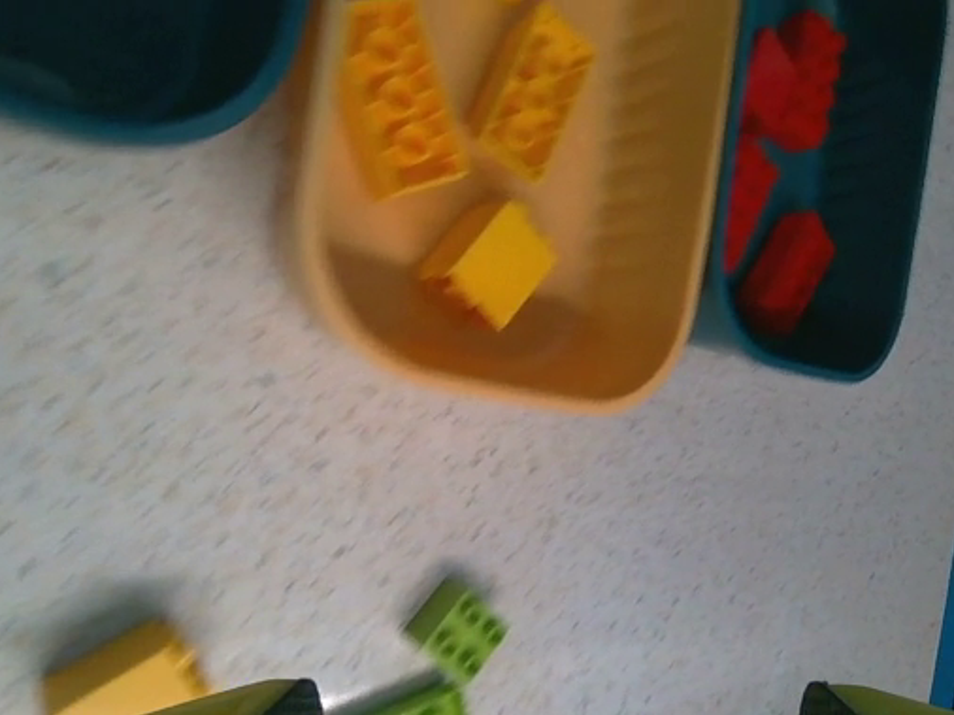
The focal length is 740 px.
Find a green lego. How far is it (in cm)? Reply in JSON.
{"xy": [457, 629], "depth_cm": 31.1}
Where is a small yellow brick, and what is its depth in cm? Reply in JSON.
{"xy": [146, 672], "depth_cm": 22.9}
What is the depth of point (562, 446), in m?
0.356
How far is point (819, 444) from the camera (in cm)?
48.3
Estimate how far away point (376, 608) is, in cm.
30.8
